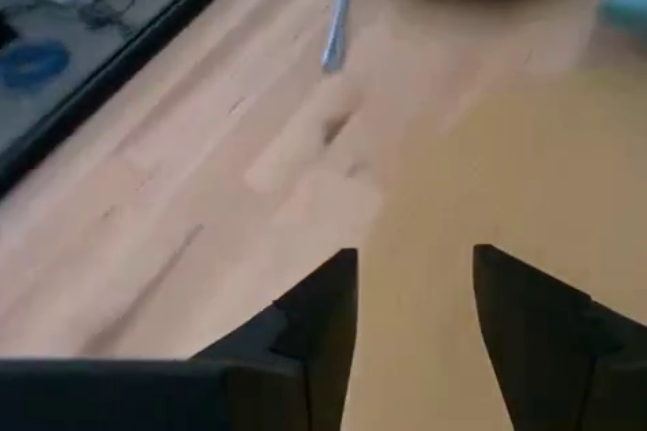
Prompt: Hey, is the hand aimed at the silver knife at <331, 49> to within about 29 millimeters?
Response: no

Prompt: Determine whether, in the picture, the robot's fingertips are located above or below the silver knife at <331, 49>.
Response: In the picture, the robot's fingertips are below the silver knife at <331, 49>.

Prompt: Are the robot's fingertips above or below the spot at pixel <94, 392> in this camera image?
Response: In the camera image, the robot's fingertips are above the spot at pixel <94, 392>.

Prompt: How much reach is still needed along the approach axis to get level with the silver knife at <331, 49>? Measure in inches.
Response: Roughly 12.4 inches ahead of the tips.

